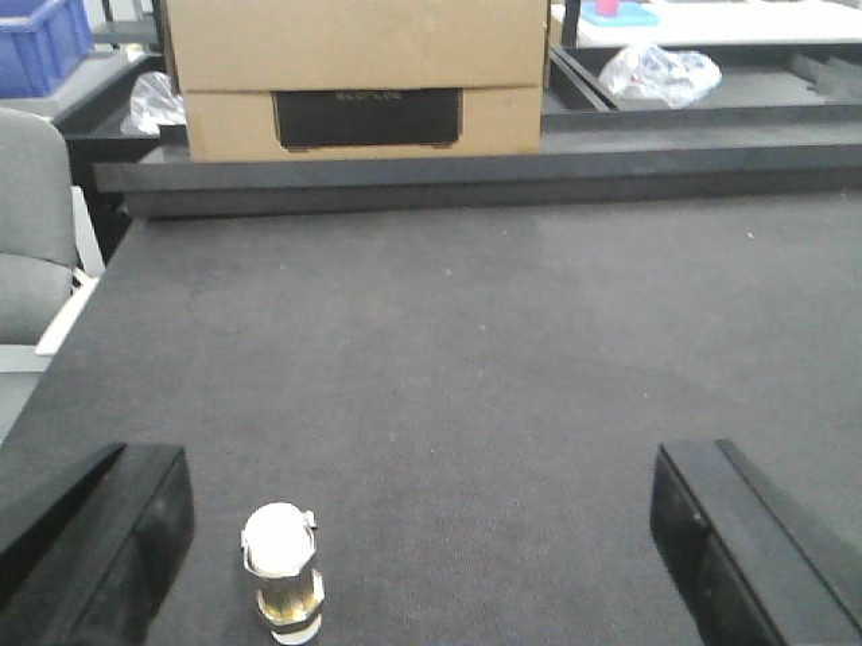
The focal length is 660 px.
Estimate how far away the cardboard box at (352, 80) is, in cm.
81.1
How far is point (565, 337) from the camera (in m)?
0.666
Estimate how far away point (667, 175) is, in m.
0.920
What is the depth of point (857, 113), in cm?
115.9
